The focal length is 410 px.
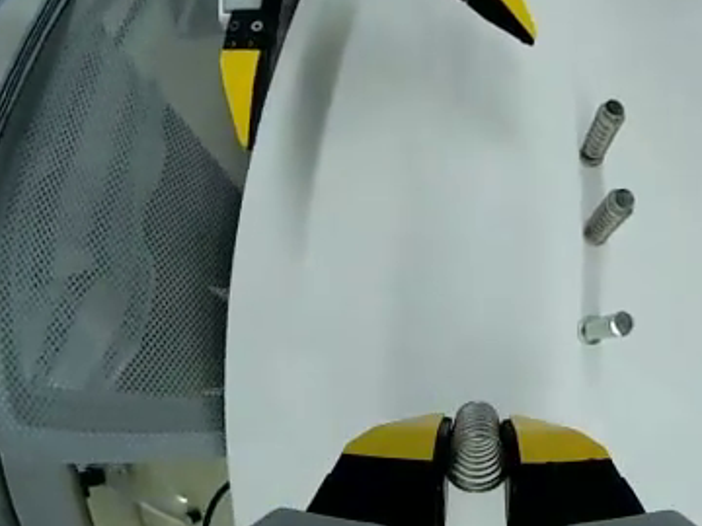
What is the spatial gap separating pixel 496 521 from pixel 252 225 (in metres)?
0.25

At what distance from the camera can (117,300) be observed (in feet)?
0.84

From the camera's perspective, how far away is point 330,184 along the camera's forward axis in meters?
0.28

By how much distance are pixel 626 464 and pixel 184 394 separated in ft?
0.95

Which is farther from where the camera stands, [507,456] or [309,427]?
[309,427]

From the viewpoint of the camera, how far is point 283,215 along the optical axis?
280mm

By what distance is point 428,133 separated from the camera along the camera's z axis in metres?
0.26

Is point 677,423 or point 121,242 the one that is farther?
point 121,242

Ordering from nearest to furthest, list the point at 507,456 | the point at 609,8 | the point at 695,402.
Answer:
the point at 507,456
the point at 695,402
the point at 609,8

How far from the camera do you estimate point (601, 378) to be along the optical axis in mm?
196

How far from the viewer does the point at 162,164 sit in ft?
0.95

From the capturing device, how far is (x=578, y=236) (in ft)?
0.71

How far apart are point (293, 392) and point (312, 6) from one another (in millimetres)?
320

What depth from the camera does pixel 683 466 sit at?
0.544ft

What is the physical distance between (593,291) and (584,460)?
0.542ft

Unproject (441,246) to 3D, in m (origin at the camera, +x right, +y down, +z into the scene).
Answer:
(0.054, -0.010, 0.242)

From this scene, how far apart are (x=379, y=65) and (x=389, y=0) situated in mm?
77

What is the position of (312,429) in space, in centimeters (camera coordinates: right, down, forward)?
(-2.8, 10.2, 24.3)

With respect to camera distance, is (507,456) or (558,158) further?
(558,158)

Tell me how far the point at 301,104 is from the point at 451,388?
0.747 ft

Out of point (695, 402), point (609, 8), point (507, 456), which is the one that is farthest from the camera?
point (609, 8)

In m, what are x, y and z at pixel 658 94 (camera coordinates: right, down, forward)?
(0.212, -0.123, 0.217)

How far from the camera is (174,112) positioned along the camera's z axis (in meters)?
0.30
